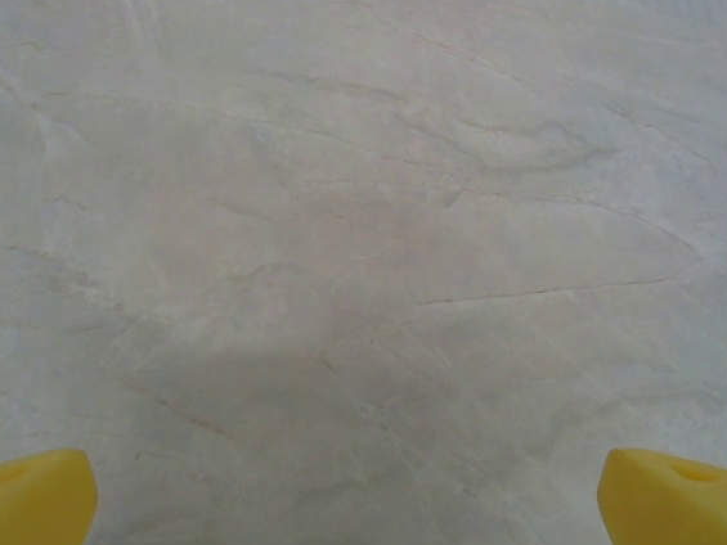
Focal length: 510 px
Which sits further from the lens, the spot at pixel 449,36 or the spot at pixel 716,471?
the spot at pixel 449,36
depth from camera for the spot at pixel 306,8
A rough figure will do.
28 cm
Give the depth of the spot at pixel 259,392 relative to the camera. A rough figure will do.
16 cm
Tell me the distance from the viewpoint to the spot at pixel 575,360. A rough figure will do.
18 cm
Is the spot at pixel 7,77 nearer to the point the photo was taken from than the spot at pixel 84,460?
no
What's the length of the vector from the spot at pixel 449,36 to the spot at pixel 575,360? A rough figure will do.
18 cm
